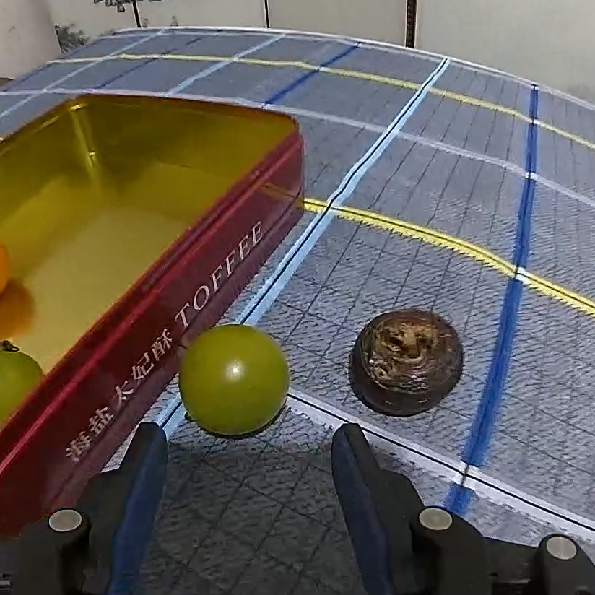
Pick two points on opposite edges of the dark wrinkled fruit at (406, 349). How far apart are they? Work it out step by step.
Real span ≈ 3.7 cm
Edges: (406, 309), (406, 417)
Apparent span = 417 - 309 = 108 px
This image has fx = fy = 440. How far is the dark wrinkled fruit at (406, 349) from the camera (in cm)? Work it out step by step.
Depth = focal length × real span / apparent span = 440 × 3.7 / 108 = 15.1 cm
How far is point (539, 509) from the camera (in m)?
0.12
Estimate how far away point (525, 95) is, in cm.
33.3
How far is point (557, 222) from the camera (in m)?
0.21
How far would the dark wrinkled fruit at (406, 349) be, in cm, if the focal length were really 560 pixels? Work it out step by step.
Depth = focal length × real span / apparent span = 560 × 3.7 / 108 = 19.2 cm
